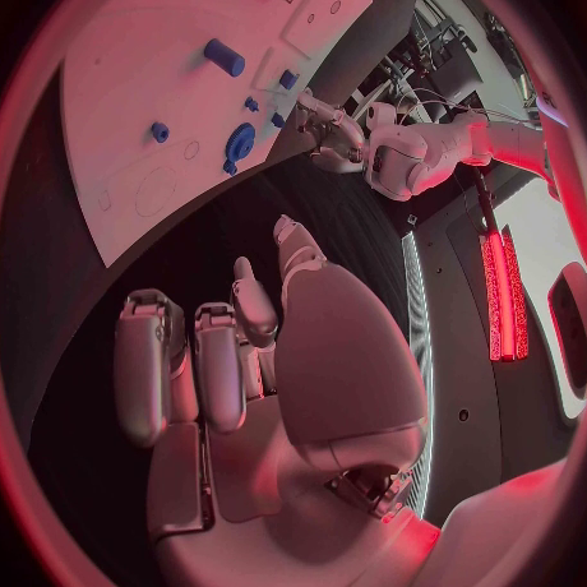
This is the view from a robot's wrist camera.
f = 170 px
how far away is the spot at (429, 300) from the camera in this shot
In m, please. Answer in a sentence.
=> The spot at (429, 300) sits about 1.43 m away.
i need the depth for the spot at (151, 234)
In m, please. Tell me briefly.
=> About 0.21 m.
what is distance of the spot at (423, 286) to the camera
In m, please. Tell me briefly.
=> Somewhere near 1.59 m.
whats closer to the camera the spot at (377, 283) or the spot at (211, 152)
Tell me briefly.
=> Looks like the spot at (211, 152).
The spot at (232, 135) or the spot at (386, 260), farther from camera? Tell me briefly.
=> Probably the spot at (386, 260).
